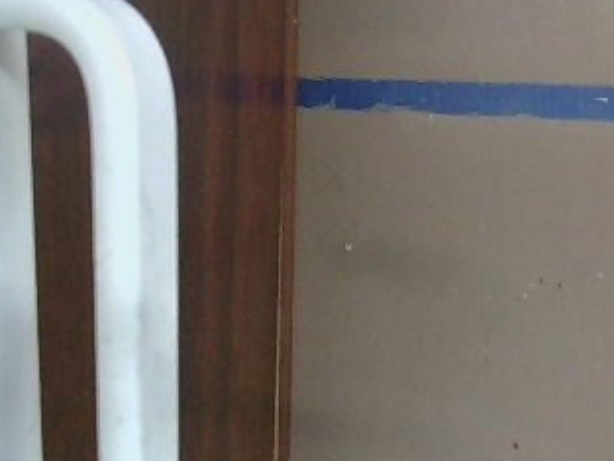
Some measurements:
closer to viewer the spot at (0, 167) vs the spot at (271, 397) - the spot at (0, 167)
depth at the spot at (493, 381) - 27.8 cm
the spot at (104, 203)–the spot at (0, 167) distance - 2.8 cm
distance camera to the spot at (542, 8) - 25.4 cm
